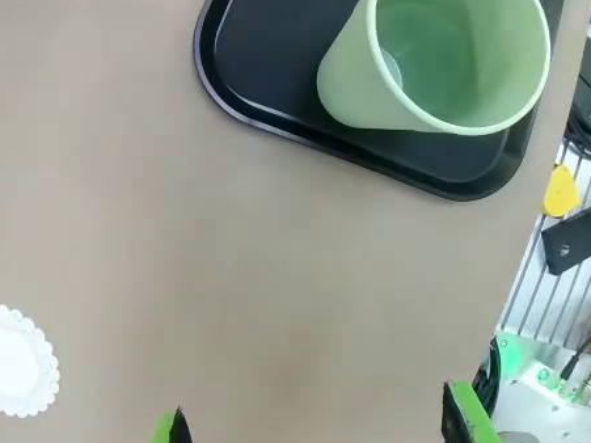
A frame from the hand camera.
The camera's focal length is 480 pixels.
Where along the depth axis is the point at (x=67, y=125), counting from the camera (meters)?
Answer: About 0.293m.
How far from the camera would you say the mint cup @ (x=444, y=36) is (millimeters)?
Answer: The camera is 266mm from the mint cup @ (x=444, y=36).
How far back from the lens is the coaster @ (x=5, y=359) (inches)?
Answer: It's roughly 12.1in from the lens.
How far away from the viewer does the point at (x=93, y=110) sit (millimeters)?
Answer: Approximately 295mm.
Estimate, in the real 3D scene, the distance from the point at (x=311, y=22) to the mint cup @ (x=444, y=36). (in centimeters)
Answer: ~9.4cm
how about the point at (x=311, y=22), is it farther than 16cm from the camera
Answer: yes
